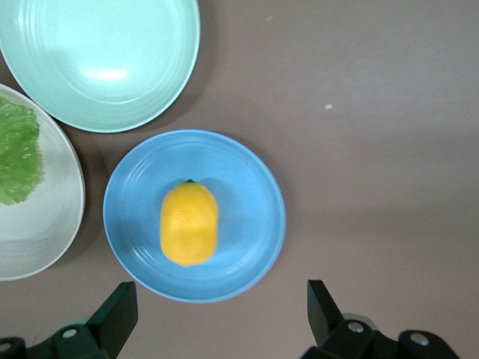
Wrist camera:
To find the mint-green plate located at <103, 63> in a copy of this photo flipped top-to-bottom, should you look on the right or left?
left

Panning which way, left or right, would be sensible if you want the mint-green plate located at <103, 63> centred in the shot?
left

